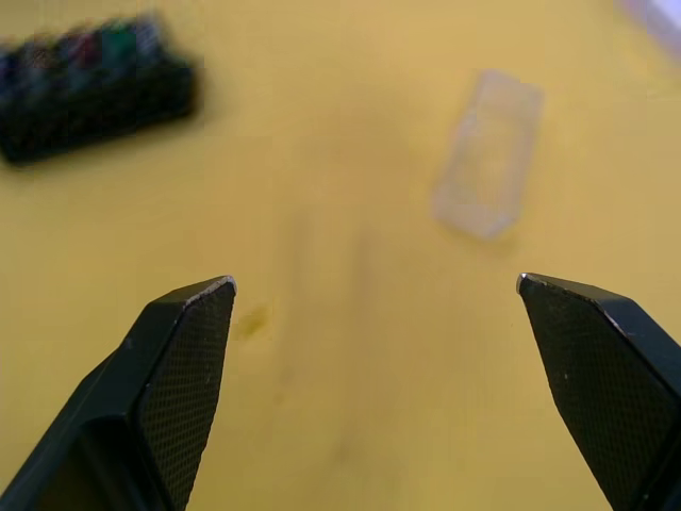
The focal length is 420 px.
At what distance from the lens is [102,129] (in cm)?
19.3

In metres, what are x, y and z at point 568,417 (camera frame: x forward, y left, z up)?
(0.082, -0.046, -0.033)

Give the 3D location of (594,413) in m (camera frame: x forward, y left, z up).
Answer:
(0.073, -0.046, -0.029)

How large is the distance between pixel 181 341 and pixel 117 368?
1.1 centimetres

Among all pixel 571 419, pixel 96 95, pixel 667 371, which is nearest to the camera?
pixel 667 371

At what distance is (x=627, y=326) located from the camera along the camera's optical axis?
0.222 feet

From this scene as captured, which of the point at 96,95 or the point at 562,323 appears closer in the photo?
the point at 562,323

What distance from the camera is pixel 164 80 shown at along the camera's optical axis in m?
0.195

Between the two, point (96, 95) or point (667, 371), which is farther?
point (96, 95)

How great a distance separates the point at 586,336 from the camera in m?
0.075

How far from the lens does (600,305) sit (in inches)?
2.87

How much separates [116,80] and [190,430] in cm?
17.7

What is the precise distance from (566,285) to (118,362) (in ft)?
0.284

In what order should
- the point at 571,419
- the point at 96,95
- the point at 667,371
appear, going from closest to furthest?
the point at 667,371 < the point at 571,419 < the point at 96,95

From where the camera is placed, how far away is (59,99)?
17.9 centimetres

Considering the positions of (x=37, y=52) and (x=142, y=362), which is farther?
(x=37, y=52)

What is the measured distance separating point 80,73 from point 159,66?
0.112 feet

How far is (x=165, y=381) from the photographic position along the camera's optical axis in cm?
6.3

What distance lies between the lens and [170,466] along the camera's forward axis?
6.4 cm

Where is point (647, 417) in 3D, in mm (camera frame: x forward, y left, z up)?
(61, -46, -25)

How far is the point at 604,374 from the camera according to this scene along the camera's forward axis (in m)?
0.070
